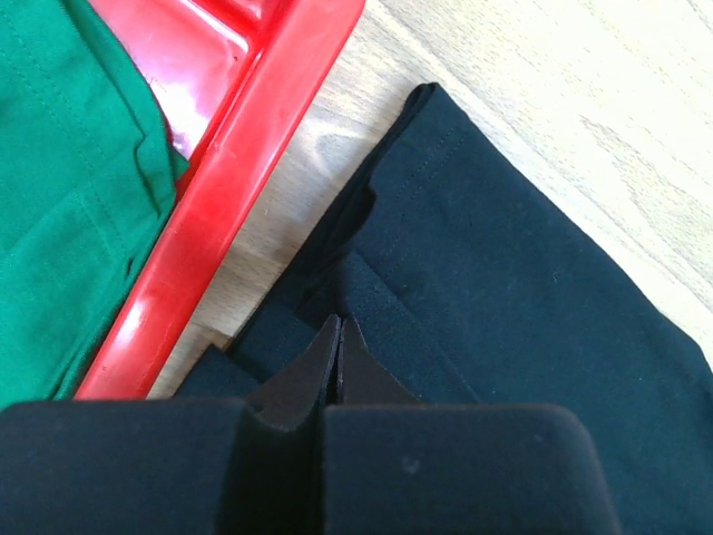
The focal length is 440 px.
Query: Give the along-axis distance from the fingertip plane to the rigid red plastic tray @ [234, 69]. I need it in cm. Use a full sentence.
Result: The approach depth from the fingertips to the rigid red plastic tray is about 7.4 centimetres.
Query: Estimate how much forward motion is left before the fingertips draw even with the green cloth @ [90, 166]. I need it in cm. Use a full sentence.
Result: The green cloth lies ahead of the gripper tips, along the gripper axis, by 3.7 centimetres.
Query: so is the green cloth left of the tool tip or what
Answer yes or no.
Result: Yes
Query: Is the robot's tool lined up with the rigid red plastic tray, allowing 3 centimetres of error? Answer yes or no.
Result: No
